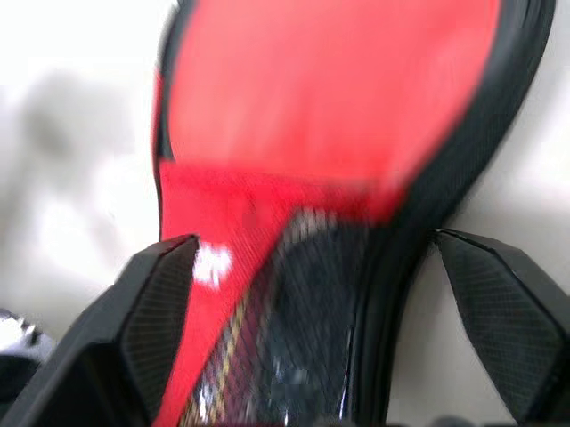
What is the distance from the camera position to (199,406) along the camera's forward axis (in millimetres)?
122

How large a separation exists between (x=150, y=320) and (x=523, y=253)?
80mm

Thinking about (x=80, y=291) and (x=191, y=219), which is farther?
(x=80, y=291)

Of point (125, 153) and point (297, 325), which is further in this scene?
point (125, 153)

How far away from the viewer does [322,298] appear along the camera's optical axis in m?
0.106

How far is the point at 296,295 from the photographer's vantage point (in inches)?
4.35

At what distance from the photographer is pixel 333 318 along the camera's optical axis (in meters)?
0.104

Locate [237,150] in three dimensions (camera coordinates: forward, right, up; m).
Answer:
(0.137, -0.016, 0.024)

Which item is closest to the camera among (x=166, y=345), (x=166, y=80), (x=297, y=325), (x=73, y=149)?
(x=166, y=345)

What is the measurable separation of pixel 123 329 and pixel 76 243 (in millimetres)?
201

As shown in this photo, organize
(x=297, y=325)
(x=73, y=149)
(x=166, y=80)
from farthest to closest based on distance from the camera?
(x=73, y=149) > (x=166, y=80) > (x=297, y=325)

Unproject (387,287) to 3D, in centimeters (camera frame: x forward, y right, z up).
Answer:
(10.2, 3.1, -2.1)

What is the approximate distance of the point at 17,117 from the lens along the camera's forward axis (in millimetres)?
293

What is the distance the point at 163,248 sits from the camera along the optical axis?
0.085 metres

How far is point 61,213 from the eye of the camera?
246 mm

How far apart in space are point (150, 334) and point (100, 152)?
200mm

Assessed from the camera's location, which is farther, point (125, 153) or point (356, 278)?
point (125, 153)

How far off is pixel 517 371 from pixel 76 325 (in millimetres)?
85

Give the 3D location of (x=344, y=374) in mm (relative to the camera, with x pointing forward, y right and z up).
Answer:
(101, 19, -46)

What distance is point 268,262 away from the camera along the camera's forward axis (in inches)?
4.61

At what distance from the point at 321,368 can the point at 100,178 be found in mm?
193

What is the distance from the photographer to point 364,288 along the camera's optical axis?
0.102 meters

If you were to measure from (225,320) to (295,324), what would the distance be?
29 mm
